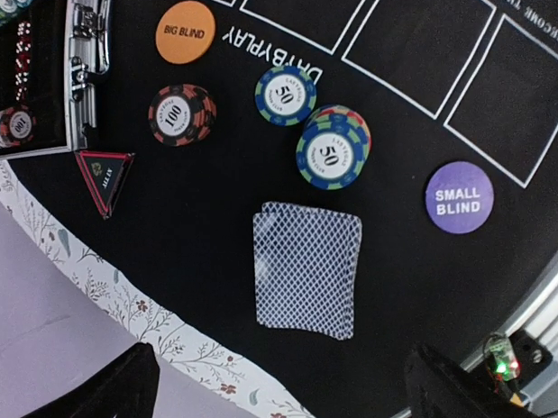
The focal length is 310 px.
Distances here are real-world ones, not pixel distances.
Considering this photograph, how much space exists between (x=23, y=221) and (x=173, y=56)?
0.290m

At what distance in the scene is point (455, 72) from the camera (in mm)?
160

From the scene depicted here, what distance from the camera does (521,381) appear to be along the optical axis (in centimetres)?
19.8

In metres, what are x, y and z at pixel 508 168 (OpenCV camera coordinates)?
(0.150, -0.026, 0.161)

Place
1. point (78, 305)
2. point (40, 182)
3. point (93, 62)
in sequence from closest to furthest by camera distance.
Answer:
point (93, 62), point (40, 182), point (78, 305)

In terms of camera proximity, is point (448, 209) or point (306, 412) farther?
point (306, 412)

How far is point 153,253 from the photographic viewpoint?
246 millimetres

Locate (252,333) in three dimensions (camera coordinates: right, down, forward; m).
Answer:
(-0.022, 0.106, 0.245)

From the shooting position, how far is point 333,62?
0.176 meters

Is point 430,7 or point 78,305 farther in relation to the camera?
point 78,305

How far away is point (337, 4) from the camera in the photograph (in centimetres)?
16.4

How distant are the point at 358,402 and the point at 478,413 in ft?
0.697

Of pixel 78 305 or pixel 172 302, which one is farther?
pixel 78 305

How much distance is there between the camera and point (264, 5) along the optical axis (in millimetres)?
174

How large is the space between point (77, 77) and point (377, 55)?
21.2 cm

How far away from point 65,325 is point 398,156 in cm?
40.7

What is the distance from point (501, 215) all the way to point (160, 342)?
1.058ft

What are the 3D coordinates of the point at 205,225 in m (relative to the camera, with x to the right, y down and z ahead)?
(-0.056, 0.013, 0.228)

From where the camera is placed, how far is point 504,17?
0.138 m

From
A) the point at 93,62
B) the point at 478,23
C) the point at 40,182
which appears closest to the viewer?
the point at 478,23

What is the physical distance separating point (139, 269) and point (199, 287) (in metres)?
0.062

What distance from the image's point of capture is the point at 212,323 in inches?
9.94

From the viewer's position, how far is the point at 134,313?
27.9 centimetres
